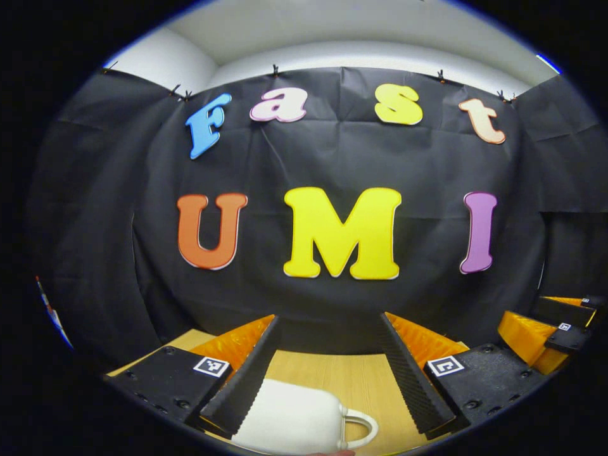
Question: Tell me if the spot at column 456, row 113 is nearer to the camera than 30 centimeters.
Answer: no

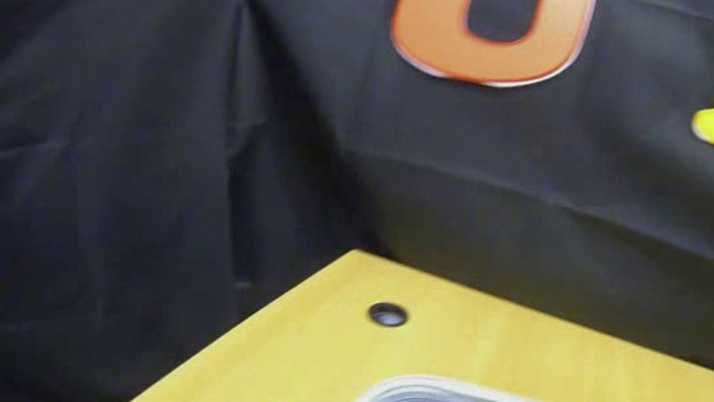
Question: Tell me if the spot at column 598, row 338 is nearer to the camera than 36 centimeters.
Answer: no

